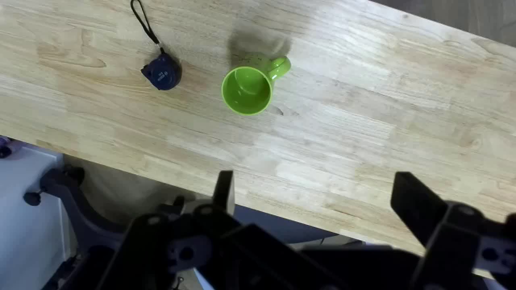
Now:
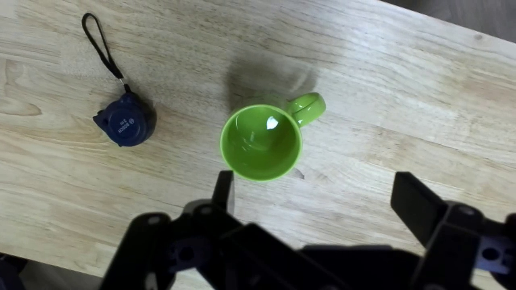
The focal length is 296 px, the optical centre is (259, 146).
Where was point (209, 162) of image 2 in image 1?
[217, 102]
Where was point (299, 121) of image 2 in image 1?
[272, 77]
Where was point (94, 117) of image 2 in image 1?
[141, 70]
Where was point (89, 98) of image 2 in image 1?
[137, 56]
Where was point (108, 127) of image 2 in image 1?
[151, 77]
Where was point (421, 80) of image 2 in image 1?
[364, 47]
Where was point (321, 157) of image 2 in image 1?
[294, 100]
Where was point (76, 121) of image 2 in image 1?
[129, 72]
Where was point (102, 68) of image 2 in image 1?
[144, 35]
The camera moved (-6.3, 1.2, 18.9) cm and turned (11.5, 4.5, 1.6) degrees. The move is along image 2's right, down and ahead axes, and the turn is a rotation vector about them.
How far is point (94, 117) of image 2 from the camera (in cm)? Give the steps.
Match in image 1: (141, 70)
Lens distortion: small
Without the rotation = (141, 70) rotated by (-11.5, -4.5, -1.6) degrees = (116, 133)
Parallax in x = 116 − 94 = 22 px
Pixels from centre = 116 − 259 = -143 px
Depth = (focal length × move right − pixels from centre × move ahead) ÷ parallax = (296 × (-6.3) − (-143) × 18.9) ÷ 22 = (-1864.8 − (-2702.7)) ÷ 22 = 837.9 ÷ 22 = 38.1 cm
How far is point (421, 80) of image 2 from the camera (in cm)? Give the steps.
Match in image 1: (364, 47)
Lens distortion: small
Without the rotation = (364, 47) rotated by (-11.5, -4.5, -1.6) degrees = (333, 109)
Parallax in x = 333 − 421 = -88 px
Pixels from centre = 333 − 259 = 74 px
Depth = (focal length × move right − pixels from centre × move ahead) ÷ parallax = (296 × (-6.3) − 74 × 18.9) ÷ (-88) = (-1864.8 − 1398.6) ÷ (-88) = -3263.4 ÷ (-88) = 37.1 cm
